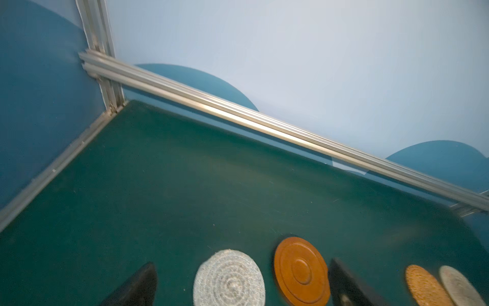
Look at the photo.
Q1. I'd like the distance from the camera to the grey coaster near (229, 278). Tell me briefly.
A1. That's 25.8 centimetres.

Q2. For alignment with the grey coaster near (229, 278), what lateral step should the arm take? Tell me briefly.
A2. I'd say 1.5 centimetres left.

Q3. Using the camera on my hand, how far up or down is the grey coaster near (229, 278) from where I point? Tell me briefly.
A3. 16.5 centimetres down in the wrist view.

